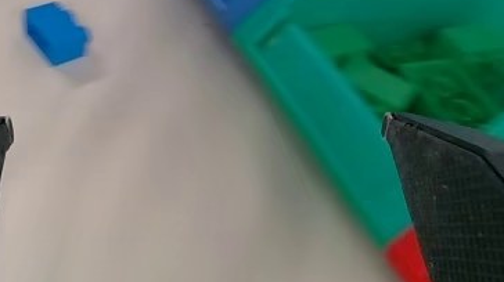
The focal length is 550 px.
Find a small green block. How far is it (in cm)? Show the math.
Pixel: (384, 90)
Endpoints: (346, 67), (407, 107)
Apparent size = sqrt((407 - 346)^2 + (107 - 67)^2) = 73 px
True size: about 3.2 cm
Distance from the camera = focal length * true size / apparent size = 550 * 3.2 / 73 = 24.1 cm
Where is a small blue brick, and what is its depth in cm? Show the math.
Pixel: (54, 31)
Endpoints: (36, 6), (77, 57)
Apparent size = sqrt((77 - 36)^2 + (57 - 6)^2) = 65 px
True size: about 3.3 cm
Distance from the camera = focal length * true size / apparent size = 550 * 3.3 / 65 = 27.9 cm
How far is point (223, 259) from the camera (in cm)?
21.0
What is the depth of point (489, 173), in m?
0.071
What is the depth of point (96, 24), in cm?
31.1
